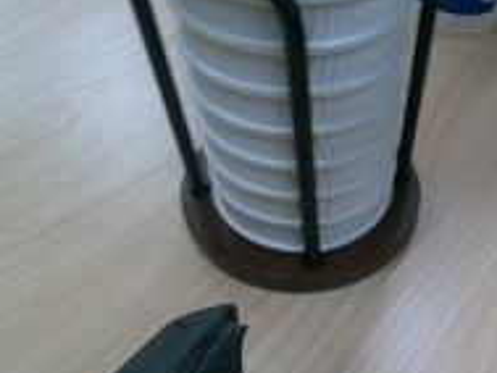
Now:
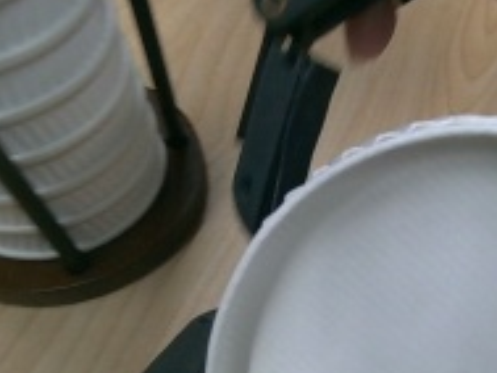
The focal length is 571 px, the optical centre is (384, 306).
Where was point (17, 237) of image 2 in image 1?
[276, 229]
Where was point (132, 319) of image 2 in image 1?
[345, 315]
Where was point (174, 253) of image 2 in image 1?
[384, 268]
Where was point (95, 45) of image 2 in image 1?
[392, 88]
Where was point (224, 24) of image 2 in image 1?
[440, 90]
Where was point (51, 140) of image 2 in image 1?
[340, 155]
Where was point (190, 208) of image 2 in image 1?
[405, 233]
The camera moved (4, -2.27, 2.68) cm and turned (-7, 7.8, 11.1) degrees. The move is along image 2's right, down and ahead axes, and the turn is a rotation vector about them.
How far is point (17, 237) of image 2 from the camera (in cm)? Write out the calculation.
Same point in image 1: (276, 229)
Lens distortion: small
Corrected for the turn = (276, 229) rotated by (7, -7.8, -11.1) degrees = (169, 184)
Shift in x = 169 - 17 = 152 px
Pixels from centre = 169 - 384 = -215 px
Depth = (focal length * move right - pixels from centre * move ahead) / shift = (571 * 4 - (-215) * 2.68) / 152 = (2284 - (-576.2)) / 152 = 2860.2 / 152 = 18.8 cm
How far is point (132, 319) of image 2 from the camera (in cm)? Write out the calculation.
Same point in image 1: (345, 315)
Lens distortion: small
Corrected for the turn = (345, 315) rotated by (7, -7.8, -11.1) degrees = (261, 260)
Shift in x = 261 - 132 = 129 px
Pixels from centre = 261 - 384 = -123 px
Depth = (focal length * move right - pixels from centre * move ahead) / shift = (571 * 4 - (-123) * 2.68) / 129 = (2284 - (-329.64)) / 129 = 2613.64 / 129 = 20.3 cm
